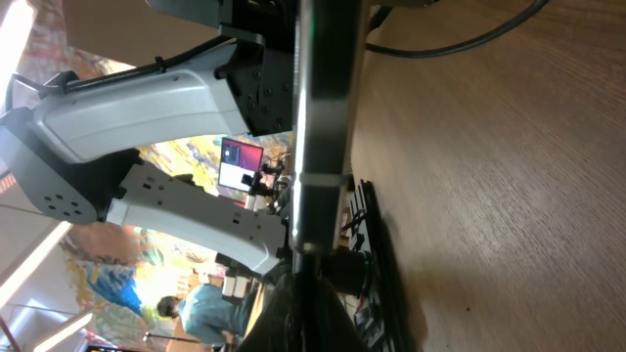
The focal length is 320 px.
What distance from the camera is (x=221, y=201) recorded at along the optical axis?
0.383 metres

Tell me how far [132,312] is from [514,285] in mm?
3599

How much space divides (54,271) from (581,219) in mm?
3737

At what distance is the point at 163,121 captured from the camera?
0.840 feet

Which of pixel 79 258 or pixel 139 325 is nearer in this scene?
pixel 79 258

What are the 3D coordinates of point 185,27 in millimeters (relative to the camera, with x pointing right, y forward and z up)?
(-297, 750, 351)

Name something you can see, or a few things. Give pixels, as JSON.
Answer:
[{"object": "phone", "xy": [323, 98]}]

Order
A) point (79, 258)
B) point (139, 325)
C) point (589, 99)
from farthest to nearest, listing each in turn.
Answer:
point (139, 325) > point (79, 258) > point (589, 99)

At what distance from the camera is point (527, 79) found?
0.280 m

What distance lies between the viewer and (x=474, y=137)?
333 millimetres

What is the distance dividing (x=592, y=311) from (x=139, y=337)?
12.676ft

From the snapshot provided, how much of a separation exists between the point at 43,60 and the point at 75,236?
4.854 ft

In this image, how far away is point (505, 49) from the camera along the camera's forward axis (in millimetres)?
317

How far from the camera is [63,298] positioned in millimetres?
2982

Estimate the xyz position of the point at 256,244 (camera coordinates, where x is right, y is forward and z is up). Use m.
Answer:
(-0.063, 0.377, -0.083)

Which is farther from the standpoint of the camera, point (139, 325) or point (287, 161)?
point (139, 325)

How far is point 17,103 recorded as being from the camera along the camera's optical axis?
28.3 centimetres

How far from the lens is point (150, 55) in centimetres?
77.8
